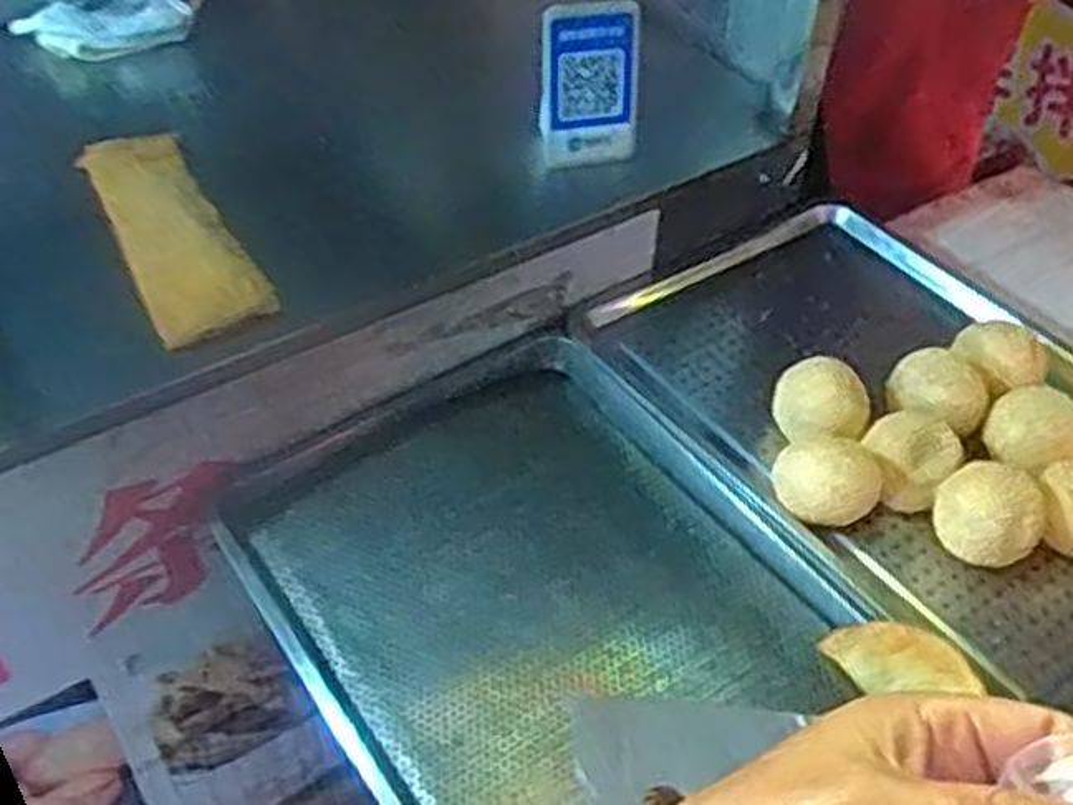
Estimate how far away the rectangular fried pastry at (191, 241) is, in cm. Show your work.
Edges: (132, 136), (225, 330)
True span ≈ 19.1 cm
Apparent span = √((225 − 132)² + (330 − 136)²) = 215 px
Focal length ≈ 1120 px
Distance = focal length × true span / apparent span = 1120 × 19.1 / 215 = 99.5 cm
